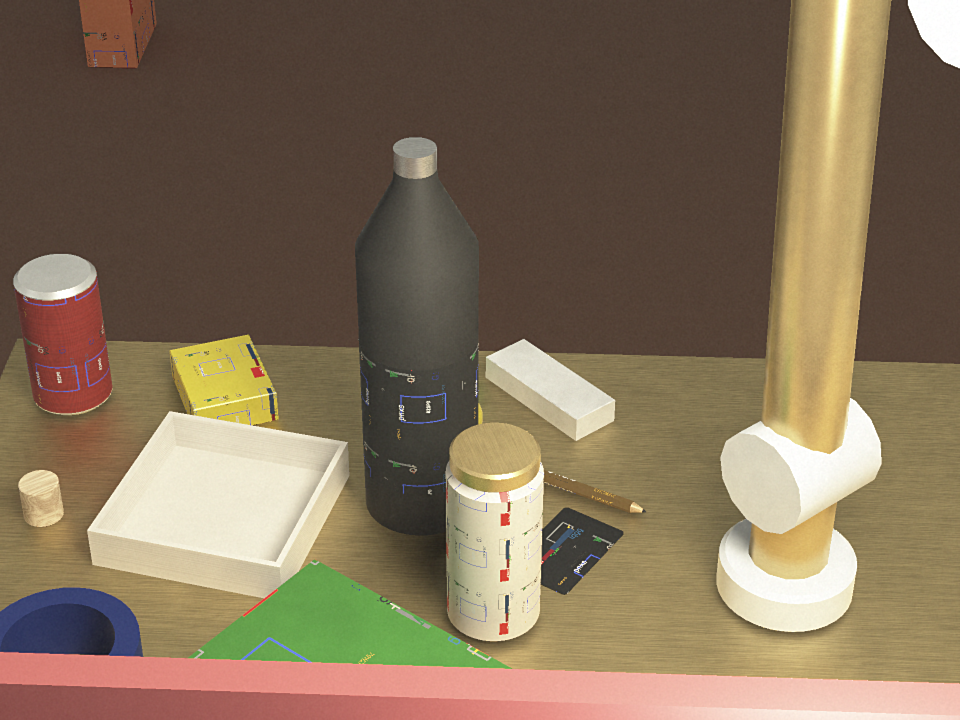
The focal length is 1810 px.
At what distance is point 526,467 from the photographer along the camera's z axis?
3.964 feet

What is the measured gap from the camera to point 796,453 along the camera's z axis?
122.1 centimetres

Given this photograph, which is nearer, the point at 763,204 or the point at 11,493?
the point at 11,493

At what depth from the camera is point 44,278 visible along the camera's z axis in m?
1.453

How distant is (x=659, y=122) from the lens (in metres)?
3.918

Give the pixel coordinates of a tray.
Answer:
(220,505)

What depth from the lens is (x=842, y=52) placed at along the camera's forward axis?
1.068 meters

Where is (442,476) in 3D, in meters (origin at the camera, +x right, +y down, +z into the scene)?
(-0.028, 0.087, 1.355)

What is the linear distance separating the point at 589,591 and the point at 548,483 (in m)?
0.125

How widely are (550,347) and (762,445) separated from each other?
1.996 m

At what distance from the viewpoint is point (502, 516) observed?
1.216 metres

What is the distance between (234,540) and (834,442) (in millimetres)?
458

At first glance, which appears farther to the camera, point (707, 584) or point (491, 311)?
point (491, 311)

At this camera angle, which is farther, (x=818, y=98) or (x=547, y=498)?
(x=547, y=498)

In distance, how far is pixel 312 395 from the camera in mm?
1531

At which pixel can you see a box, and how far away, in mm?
[224, 381], 1498 mm

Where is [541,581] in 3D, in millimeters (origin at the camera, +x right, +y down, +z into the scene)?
(45, 164, 1341)

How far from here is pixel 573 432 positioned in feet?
4.847

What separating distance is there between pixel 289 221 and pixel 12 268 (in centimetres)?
53.9
